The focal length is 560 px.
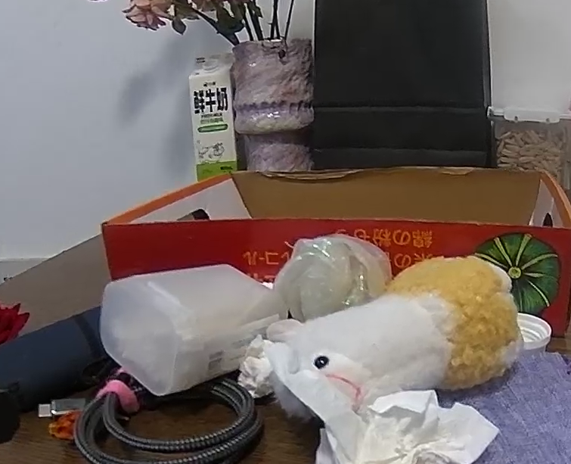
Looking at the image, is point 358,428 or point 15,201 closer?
point 358,428

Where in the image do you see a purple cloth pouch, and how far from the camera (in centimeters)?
[570,448], 20.7 centimeters

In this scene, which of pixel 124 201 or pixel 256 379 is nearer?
pixel 256 379

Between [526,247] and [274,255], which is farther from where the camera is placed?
[274,255]

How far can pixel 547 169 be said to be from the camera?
2.426 ft

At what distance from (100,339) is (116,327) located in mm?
50

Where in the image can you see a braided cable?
(169, 437)

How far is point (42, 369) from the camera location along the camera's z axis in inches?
12.23

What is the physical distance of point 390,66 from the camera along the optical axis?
2.619 feet

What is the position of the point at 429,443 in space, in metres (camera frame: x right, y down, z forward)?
(0.056, 0.082, 0.203)

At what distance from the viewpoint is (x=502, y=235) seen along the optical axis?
1.061 ft

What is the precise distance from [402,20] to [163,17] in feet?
1.18

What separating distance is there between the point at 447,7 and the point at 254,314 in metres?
0.62

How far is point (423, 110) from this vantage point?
78.7 cm

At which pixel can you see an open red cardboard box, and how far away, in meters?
[200, 247], 0.392 meters

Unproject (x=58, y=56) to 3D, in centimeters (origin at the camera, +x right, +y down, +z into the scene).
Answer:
(-52.9, -42.4, 119.1)

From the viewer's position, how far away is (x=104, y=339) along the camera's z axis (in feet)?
0.97

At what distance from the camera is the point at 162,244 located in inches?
15.83

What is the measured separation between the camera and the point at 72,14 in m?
1.15

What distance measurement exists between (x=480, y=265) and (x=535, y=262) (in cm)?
8.5
